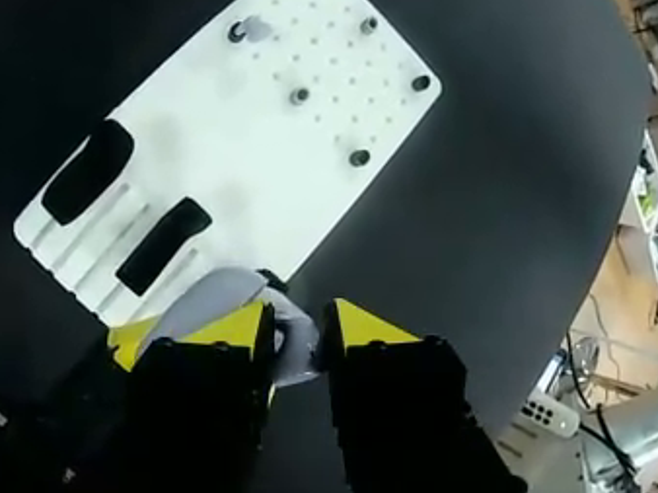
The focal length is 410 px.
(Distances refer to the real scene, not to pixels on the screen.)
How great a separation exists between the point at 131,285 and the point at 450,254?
9.68 inches

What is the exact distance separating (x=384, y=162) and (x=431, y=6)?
150 millimetres

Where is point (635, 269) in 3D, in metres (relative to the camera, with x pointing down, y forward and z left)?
(0.203, 1.586, -1.461)

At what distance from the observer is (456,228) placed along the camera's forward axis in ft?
1.107

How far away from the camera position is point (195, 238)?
0.827ft

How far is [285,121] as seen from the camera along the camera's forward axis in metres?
0.262

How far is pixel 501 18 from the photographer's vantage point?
33.4 cm

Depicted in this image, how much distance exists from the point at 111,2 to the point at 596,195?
526 millimetres

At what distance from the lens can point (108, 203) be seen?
0.748 ft

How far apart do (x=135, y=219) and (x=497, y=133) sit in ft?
1.005

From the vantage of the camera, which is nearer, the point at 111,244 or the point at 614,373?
the point at 111,244

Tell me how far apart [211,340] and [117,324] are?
184 mm

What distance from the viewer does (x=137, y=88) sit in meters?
0.229

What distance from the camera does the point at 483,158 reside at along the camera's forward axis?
1.116 feet

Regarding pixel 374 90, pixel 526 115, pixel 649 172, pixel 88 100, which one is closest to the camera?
pixel 88 100

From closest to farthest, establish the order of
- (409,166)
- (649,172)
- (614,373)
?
(409,166), (649,172), (614,373)

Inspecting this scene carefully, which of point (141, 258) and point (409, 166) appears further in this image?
point (409, 166)

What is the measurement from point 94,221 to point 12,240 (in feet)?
0.211

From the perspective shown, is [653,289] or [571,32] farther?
[653,289]

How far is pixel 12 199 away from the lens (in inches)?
8.22

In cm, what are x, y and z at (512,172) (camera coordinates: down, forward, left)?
(-6.3, 35.7, -17.4)

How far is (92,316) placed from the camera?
0.240m

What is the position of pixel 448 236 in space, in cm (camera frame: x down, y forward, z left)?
(-0.6, 33.5, -9.9)
